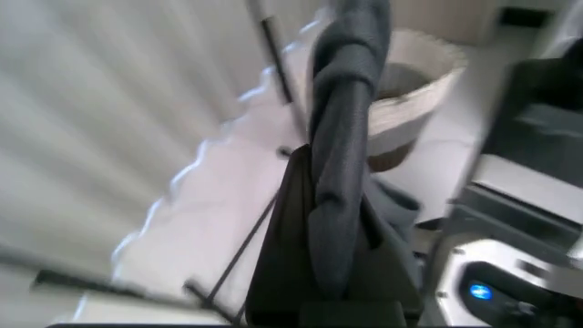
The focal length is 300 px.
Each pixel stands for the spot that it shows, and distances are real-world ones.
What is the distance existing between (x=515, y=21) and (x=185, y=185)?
1.893 meters

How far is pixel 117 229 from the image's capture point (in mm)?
1297

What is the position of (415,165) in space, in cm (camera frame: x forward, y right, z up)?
(124.8, 53.0, 0.5)

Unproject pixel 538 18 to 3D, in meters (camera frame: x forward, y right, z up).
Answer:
(1.477, 1.250, 0.746)

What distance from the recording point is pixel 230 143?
1.542m

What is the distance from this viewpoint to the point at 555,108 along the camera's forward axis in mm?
442

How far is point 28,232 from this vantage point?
1005 mm

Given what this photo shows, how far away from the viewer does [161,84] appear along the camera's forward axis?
3.956ft

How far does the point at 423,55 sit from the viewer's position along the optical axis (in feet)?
3.411

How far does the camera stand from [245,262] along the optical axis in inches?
46.99

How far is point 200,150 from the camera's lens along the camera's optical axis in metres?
1.532

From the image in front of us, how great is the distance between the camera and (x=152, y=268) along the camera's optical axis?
4.207ft

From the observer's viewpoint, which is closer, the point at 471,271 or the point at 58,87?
the point at 471,271

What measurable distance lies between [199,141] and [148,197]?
362 millimetres

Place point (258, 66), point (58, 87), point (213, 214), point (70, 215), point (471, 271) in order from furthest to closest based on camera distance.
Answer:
point (258, 66), point (213, 214), point (70, 215), point (58, 87), point (471, 271)

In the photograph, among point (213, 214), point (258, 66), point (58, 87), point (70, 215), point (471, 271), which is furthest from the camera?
point (258, 66)

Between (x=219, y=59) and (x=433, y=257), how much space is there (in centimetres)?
128.5

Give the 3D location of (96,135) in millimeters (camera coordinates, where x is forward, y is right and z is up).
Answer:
(1064, -703, 114)

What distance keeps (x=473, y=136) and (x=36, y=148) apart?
1629 mm

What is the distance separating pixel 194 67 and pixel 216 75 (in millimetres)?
130

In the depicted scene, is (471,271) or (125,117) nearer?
(471,271)

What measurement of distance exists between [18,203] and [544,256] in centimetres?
133.7

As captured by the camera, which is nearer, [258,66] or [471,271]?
[471,271]
